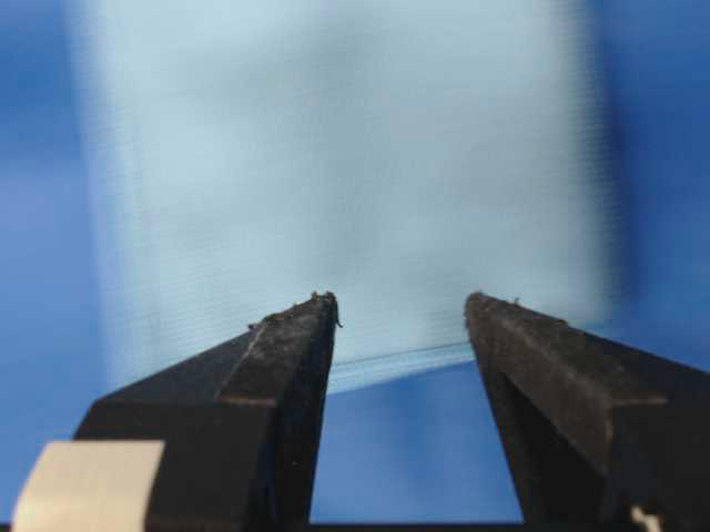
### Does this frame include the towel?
yes

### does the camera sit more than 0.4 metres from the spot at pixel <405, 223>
no

